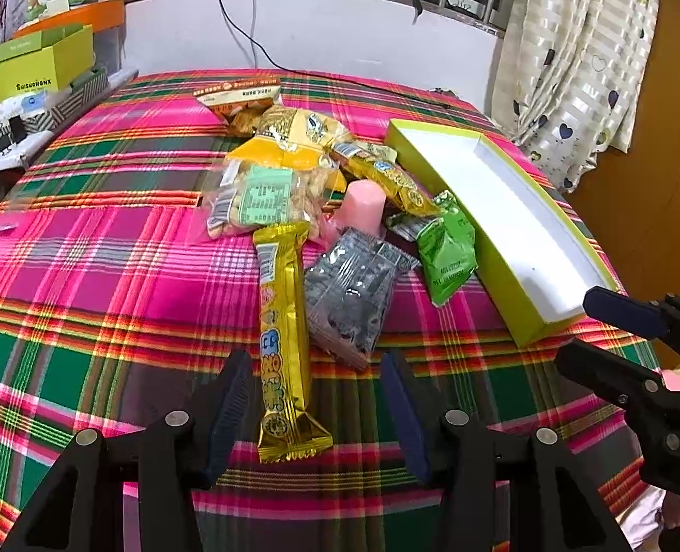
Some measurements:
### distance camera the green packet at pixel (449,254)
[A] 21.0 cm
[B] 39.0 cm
[A] 21.0 cm

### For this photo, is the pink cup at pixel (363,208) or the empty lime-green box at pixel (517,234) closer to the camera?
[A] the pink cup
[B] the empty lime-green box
[A] the pink cup

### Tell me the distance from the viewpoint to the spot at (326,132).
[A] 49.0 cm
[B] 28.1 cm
[B] 28.1 cm

